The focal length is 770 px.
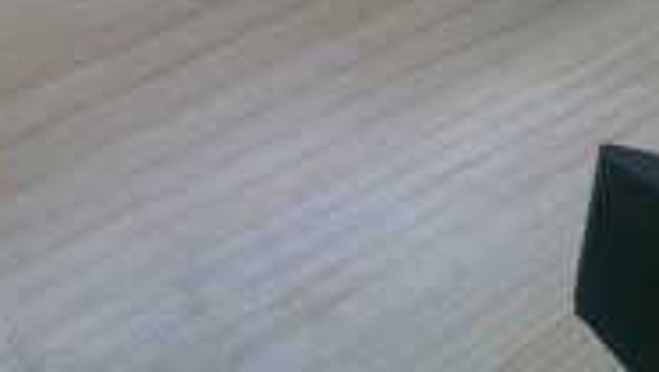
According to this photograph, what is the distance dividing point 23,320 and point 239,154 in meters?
0.057

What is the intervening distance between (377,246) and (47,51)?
0.086 metres

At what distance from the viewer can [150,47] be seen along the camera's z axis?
17.6cm

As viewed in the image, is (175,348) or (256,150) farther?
(256,150)

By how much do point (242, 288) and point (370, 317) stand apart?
1.03 inches

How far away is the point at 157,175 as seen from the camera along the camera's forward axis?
0.162 metres

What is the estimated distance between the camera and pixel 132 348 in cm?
14.5

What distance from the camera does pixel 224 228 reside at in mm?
160

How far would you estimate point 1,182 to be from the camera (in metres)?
0.153

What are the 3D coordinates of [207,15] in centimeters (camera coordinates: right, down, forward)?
(-3.0, -4.1, 18.3)

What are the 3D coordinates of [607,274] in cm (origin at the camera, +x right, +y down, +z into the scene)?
(3.4, 1.1, 10.4)

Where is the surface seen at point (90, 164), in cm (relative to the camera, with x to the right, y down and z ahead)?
(-5.1, -0.4, 15.9)

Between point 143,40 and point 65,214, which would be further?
point 143,40

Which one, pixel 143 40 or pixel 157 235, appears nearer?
pixel 157 235

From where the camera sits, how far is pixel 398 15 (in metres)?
0.196

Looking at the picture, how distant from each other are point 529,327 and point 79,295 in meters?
0.091

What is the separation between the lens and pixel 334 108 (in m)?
0.179

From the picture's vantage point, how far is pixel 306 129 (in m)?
0.175

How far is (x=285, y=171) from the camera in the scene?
6.65 inches

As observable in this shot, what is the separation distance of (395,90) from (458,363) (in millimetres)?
64

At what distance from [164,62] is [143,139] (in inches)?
0.85
